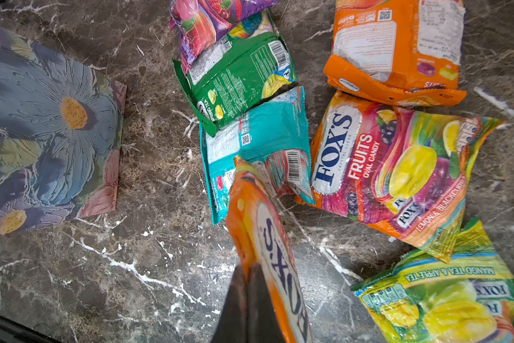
1. Whats the length of the green packet seen at x=239, y=72
Maybe 14.7 cm.
2. will need to grip the green packet seen at x=239, y=72, how wide is it
About 9.8 cm, judging by the image.
3. Which one is more in the foreground, the green packet seen at x=239, y=72 or the crinkly orange plastic packet seen at x=395, y=59?
The crinkly orange plastic packet.
4. How much distance lies between the crinkly orange plastic packet seen at x=395, y=59 and the teal packet seen at x=265, y=136, point to point?
Best guess: 14.2 cm.
